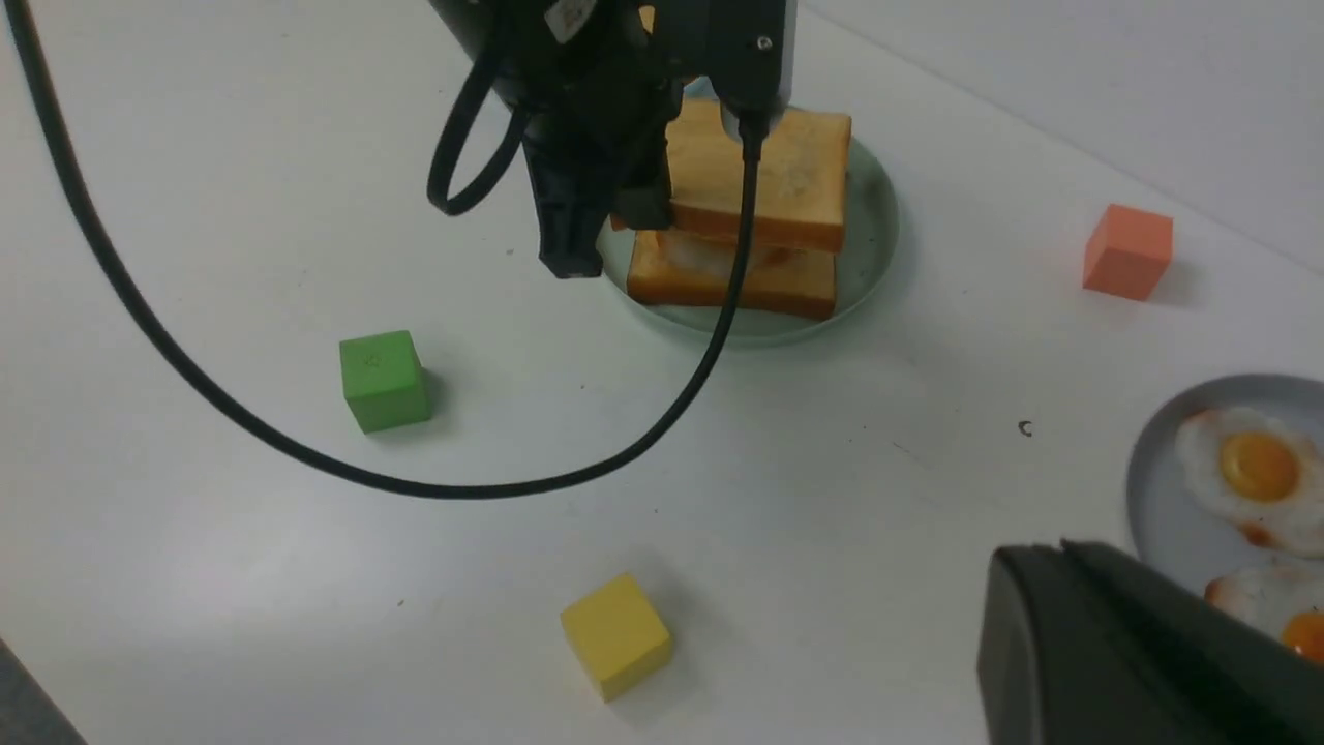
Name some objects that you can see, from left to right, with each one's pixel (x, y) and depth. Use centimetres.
1. green cube: [384, 386]; 45.9 cm
2. yellow cube: [614, 632]; 39.7 cm
3. bread slice: [668, 268]; 52.0 cm
4. bread slice: [802, 194]; 48.4 cm
5. gray plate: [872, 222]; 56.1 cm
6. orange cube: [1129, 251]; 51.4 cm
7. gray plate: [1171, 533]; 46.0 cm
8. fried egg: [1244, 467]; 47.2 cm
9. fried egg: [1284, 602]; 43.7 cm

